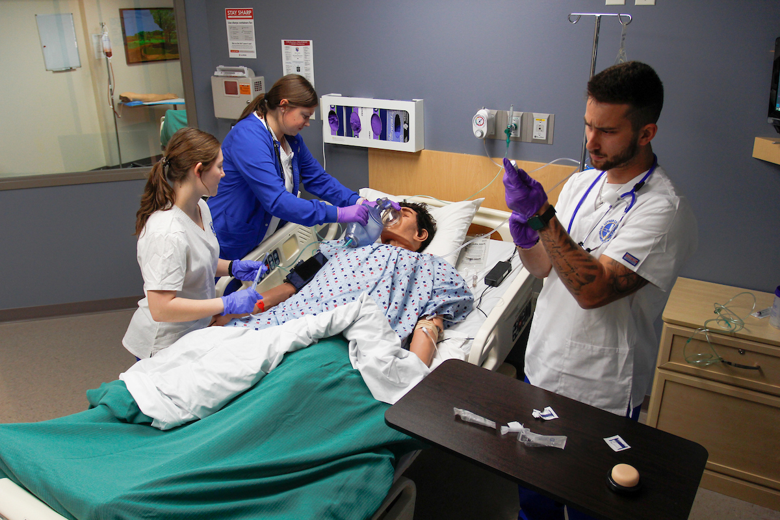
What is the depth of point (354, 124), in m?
3.154
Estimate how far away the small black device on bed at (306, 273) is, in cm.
238.5
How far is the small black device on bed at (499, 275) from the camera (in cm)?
248.6
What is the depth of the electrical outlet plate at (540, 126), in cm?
265.0
